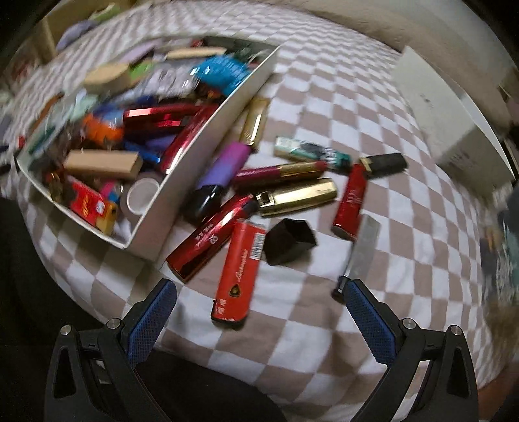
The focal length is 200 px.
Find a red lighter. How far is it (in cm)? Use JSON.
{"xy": [237, 273], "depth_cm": 12.7}
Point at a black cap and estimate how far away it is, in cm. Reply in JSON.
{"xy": [289, 240], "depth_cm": 13.0}
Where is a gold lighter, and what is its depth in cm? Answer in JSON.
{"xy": [298, 196], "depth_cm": 16.1}
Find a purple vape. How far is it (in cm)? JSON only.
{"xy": [221, 172], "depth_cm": 15.6}
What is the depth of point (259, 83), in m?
0.198
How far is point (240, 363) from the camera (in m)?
0.118
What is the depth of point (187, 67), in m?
0.171
